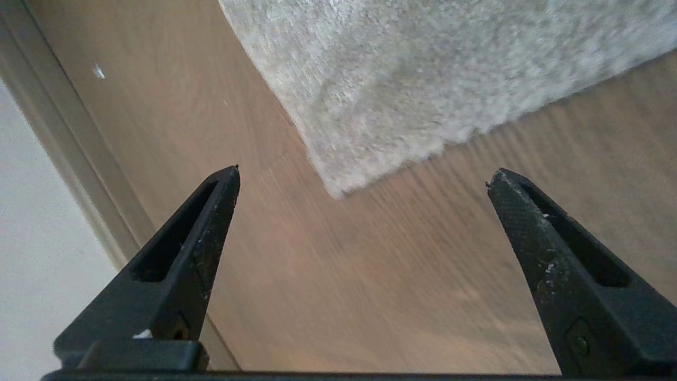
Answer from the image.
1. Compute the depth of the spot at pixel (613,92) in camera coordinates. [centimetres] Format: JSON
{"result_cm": 12.3}
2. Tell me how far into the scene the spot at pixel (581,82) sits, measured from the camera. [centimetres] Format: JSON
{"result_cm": 12.6}
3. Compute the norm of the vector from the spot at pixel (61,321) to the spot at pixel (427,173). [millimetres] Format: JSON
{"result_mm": 512}
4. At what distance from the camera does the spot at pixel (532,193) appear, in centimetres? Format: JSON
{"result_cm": 9.6}
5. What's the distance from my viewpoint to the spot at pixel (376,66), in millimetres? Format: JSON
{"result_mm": 176}
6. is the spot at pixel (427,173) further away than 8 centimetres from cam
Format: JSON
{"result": true}
